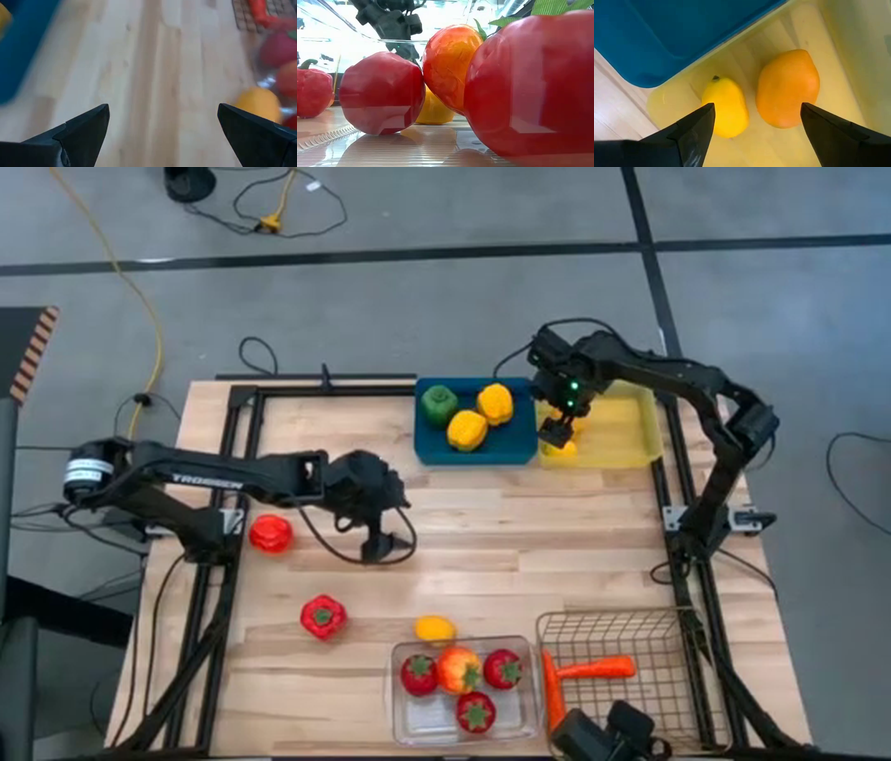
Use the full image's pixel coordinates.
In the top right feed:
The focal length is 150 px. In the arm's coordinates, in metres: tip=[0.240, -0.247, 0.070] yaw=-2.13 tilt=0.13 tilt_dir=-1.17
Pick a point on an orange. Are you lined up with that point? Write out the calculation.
Orange: at (788, 88)
Going straight down, the gripper lands at: (754, 98)
Gap right in the image ≈ 0.025 m
Gap up in the image ≈ 0.012 m
Image right, in the arm's axes = (cos(yaw), sin(yaw)) = (cos(-2.13), sin(-2.13)) = (-0.531, -0.848)
Image up, in the arm's axes = (-sin(yaw), cos(yaw)) = (0.848, -0.531)
Move = gap right × image right + gap up × image up = 0.025 × (-0.531, -0.848) + 0.012 × (0.848, -0.531) = (-0.003, -0.028) m
Target = tip + move = (0.240, -0.247) + (-0.003, -0.028) = (0.237, -0.275) m
Distance to move = √((-0.003)² + (-0.028)²) = 0.028 m
Lined up (within 0.02 m)? 0.028 ≥ 0.02, so no
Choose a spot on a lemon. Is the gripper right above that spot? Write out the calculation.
Lemon: at (725, 106)
Going straight down, the gripper lands at: (754, 98)
Gap right in the image ≈ -0.027 m
Gap up in the image ≈ -0.010 m
Image right, in the arm's axes = (cos(yaw), sin(yaw)) = (cos(-2.13), sin(-2.13)) = (-0.531, -0.848)
Image up, in the arm's axes = (-sin(yaw), cos(yaw)) = (0.848, -0.531)
Move = gap right × image right + gap up × image up = -0.027 × (-0.531, -0.848) + (-0.010) × (0.848, -0.531) = (0.006, 0.028) m
Target = tip + move = (0.240, -0.247) + (0.006, 0.028) = (0.246, -0.219) m
Distance to move = √(0.006² + 0.028²) = 0.029 m
Lined up (within 0.02 m)? 0.029 ≥ 0.02, so no
